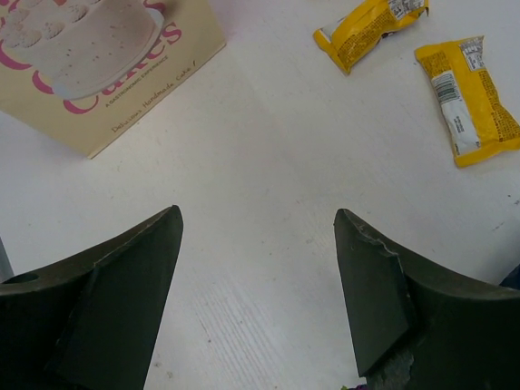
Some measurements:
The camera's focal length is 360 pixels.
the chip bag at pixel column 485, row 131 lateral side: Right
the chip bag at pixel column 485, row 131 depth (from camera): 32.4cm
